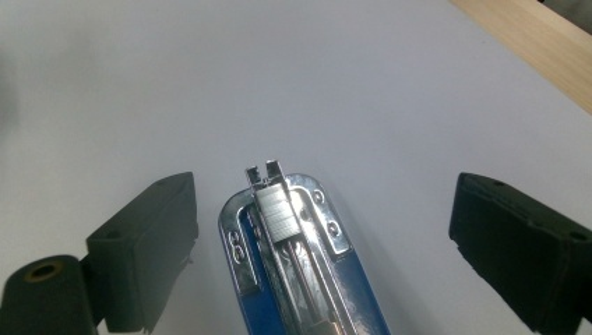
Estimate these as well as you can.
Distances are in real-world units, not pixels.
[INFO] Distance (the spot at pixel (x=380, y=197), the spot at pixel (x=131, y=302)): 13.0 cm
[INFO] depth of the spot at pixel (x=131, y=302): 6.1 cm
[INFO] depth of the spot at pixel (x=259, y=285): 12.7 cm
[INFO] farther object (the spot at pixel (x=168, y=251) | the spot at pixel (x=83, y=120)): the spot at pixel (x=83, y=120)
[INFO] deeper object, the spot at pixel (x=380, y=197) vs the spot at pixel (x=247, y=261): the spot at pixel (x=380, y=197)
